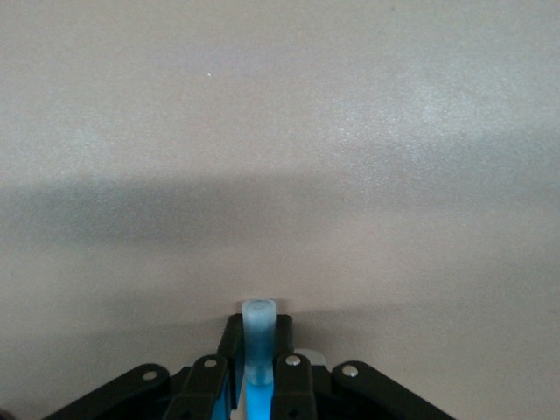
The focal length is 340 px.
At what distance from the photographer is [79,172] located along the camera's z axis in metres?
0.15

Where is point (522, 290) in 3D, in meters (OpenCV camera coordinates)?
(0.109, 0.036, 0.152)

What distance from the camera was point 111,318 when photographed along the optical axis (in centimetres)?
15.7

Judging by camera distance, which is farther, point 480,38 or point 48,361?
point 48,361

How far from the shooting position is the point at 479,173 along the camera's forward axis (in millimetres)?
145

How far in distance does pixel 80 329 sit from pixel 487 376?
0.631 feet

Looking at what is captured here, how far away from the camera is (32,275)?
0.15m

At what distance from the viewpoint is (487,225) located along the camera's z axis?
0.15 m

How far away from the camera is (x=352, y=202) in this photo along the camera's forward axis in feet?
0.48

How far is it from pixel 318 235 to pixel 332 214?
1.1 centimetres

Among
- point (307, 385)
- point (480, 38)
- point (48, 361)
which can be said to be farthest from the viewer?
point (48, 361)

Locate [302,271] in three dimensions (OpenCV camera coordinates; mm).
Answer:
(9, 27, 152)

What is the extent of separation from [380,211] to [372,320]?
5.1 centimetres

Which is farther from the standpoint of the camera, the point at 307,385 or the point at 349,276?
the point at 349,276

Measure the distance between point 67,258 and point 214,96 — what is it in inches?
3.90

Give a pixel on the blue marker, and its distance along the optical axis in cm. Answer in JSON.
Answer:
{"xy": [258, 350], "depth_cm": 14.6}

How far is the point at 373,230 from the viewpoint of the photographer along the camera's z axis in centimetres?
14.9

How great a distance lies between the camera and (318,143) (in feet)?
0.47
